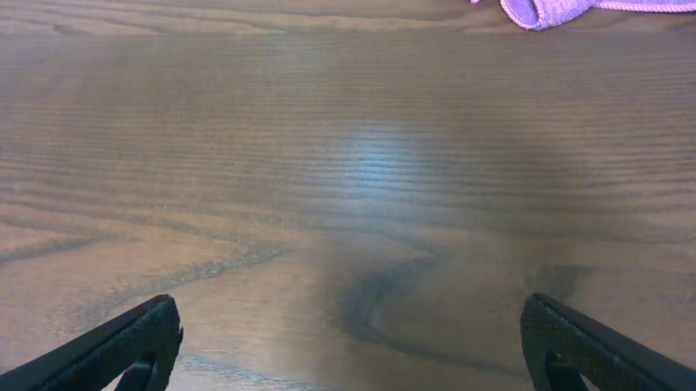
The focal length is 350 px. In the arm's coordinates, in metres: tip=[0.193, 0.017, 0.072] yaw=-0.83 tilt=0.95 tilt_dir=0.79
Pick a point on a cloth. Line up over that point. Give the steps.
Cloth: pixel (535, 15)
Where the gripper would land: (358, 353)
Gap right in the picture: about 0.132 m
Gap up in the picture: about 0.221 m
Picture right, in the arm's axes = (cos(yaw), sin(yaw)) = (cos(-0.83), sin(-0.83)) = (0.675, -0.738)
Picture up, in the arm's axes = (-sin(yaw), cos(yaw)) = (0.738, 0.675)
Move = gap right * picture right + gap up * picture up = 0.132 * (0.675, -0.738) + 0.221 * (0.738, 0.675) = (0.252, 0.052) m
Goal = tip + move = (0.193, 0.017) + (0.252, 0.052) = (0.445, 0.069) m
Length of the move = sqrt(0.252^2 + 0.052^2) = 0.257 m
Lined up to begin with (within 0.02 m)? 0.257 >= 0.02, so no
